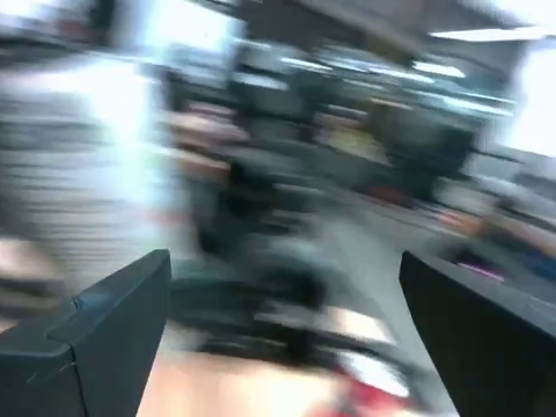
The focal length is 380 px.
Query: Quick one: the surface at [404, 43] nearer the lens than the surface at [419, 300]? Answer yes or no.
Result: no
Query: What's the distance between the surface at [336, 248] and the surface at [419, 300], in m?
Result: 3.4
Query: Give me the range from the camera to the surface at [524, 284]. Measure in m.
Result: 3.0
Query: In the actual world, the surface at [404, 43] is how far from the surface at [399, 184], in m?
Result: 1.5
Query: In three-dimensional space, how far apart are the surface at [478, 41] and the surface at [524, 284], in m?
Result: 2.5
